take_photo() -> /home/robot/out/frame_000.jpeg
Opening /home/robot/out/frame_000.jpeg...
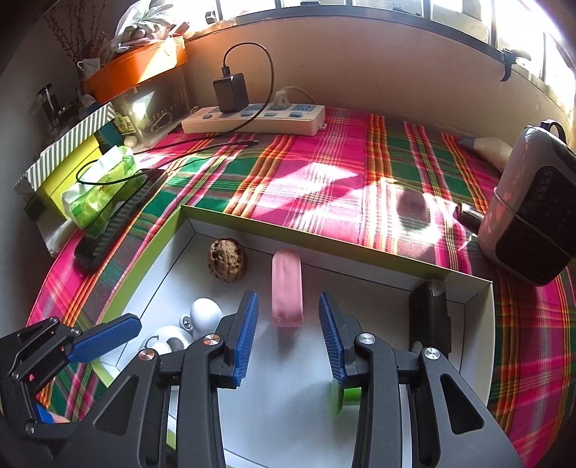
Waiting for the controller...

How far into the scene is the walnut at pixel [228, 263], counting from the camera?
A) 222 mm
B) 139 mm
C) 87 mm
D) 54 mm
B
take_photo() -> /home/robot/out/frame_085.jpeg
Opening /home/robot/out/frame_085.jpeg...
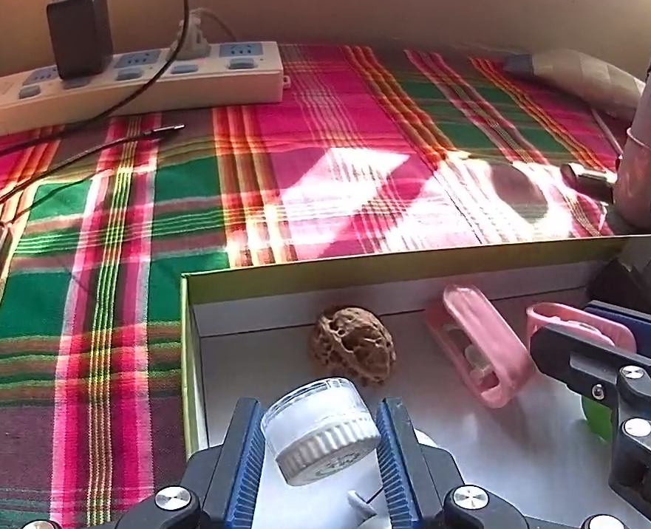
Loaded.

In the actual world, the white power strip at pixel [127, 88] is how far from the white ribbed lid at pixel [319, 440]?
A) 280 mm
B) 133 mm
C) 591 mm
A
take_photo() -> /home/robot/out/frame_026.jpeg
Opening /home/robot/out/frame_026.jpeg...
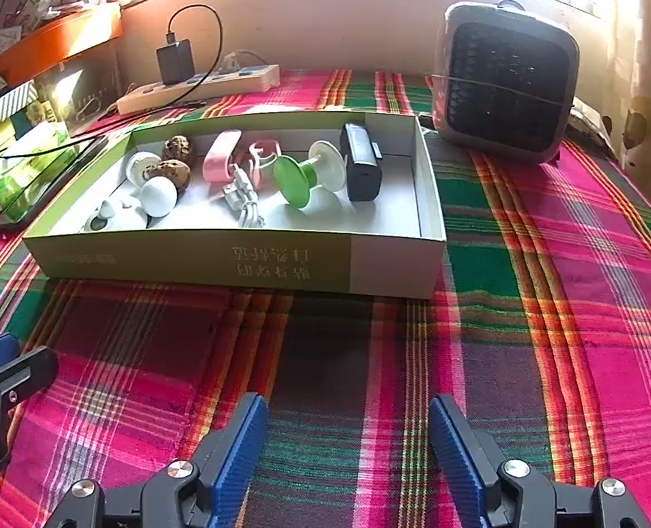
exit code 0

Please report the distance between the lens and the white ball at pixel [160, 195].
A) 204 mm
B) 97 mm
A
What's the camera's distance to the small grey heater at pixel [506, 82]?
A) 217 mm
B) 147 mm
A
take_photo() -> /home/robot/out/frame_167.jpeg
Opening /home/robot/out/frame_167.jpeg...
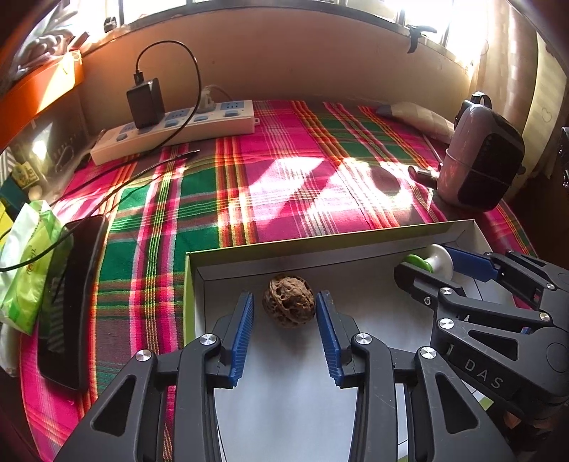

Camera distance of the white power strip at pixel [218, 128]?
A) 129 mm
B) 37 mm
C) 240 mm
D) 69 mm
C
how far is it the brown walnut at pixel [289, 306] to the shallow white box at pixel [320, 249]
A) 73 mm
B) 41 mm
B
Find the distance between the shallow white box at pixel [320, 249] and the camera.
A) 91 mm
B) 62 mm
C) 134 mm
C
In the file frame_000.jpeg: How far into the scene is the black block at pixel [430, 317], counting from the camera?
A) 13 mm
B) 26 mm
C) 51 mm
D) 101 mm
D
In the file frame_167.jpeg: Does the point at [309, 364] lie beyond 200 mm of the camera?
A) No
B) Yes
A
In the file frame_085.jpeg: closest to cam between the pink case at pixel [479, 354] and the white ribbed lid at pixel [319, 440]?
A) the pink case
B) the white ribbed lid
B
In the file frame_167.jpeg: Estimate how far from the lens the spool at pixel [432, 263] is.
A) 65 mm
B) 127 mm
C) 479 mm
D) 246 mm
B
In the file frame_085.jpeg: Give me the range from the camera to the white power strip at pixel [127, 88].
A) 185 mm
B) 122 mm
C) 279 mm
C
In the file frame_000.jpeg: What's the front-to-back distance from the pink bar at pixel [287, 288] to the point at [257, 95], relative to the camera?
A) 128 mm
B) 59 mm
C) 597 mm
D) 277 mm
D
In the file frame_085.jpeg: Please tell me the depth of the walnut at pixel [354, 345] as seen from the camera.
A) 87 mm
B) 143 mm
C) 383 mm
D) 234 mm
B
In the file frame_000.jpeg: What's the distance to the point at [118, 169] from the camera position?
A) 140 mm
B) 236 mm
B
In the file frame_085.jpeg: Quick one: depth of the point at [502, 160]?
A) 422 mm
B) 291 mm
B
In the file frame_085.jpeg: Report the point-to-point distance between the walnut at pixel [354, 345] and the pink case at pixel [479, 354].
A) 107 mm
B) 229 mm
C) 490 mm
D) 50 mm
D
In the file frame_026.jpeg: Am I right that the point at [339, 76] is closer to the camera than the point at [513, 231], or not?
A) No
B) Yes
A
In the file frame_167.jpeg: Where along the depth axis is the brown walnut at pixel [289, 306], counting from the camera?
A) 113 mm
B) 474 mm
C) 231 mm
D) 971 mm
A
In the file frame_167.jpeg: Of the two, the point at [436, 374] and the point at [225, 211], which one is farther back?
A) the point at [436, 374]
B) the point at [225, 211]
B
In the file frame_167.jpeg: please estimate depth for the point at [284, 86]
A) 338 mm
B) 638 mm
A
